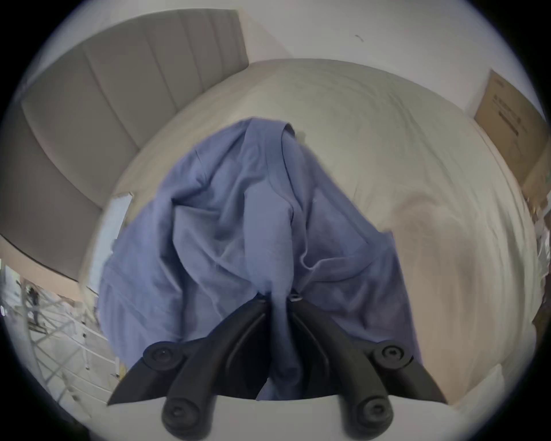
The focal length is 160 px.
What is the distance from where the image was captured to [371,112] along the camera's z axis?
0.786 feet

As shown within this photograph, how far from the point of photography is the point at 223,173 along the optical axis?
0.564ft

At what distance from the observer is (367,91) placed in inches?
12.09

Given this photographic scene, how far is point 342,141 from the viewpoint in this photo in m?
0.20

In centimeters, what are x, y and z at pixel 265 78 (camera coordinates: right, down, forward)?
(-3.4, -47.3, 40.5)

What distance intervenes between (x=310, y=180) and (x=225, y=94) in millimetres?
404

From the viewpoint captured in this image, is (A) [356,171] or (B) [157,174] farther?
(B) [157,174]

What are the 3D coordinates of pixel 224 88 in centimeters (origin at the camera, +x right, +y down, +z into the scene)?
(-17.0, -43.9, 40.4)

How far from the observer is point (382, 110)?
0.800ft

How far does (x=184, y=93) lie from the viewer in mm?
325

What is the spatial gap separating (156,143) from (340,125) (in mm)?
379

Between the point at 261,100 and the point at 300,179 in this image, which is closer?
the point at 300,179

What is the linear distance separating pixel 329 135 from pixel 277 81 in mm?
342

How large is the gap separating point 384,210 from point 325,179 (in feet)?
0.23

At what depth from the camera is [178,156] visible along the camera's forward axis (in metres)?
0.23

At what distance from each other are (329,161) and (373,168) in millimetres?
57

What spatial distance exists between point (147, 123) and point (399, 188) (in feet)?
1.65

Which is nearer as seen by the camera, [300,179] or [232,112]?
[300,179]

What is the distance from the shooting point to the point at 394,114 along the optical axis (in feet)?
0.78

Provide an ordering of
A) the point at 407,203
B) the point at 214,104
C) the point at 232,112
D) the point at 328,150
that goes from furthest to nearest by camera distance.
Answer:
the point at 214,104, the point at 232,112, the point at 328,150, the point at 407,203

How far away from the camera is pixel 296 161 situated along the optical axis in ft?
0.54

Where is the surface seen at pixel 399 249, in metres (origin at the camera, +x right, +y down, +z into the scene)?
(0.122, 0.027, 0.129)

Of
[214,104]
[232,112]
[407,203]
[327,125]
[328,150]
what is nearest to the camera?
[407,203]
